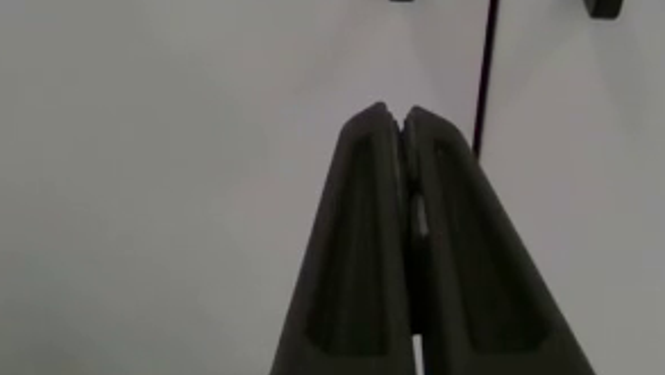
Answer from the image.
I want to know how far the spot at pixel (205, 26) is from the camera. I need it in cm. 33.1
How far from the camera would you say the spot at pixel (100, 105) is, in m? 0.368
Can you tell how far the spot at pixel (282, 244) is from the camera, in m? 0.422
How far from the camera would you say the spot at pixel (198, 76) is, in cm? 35.0
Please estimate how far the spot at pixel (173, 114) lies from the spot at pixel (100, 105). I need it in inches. 1.5
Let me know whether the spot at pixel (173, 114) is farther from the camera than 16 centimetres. Yes
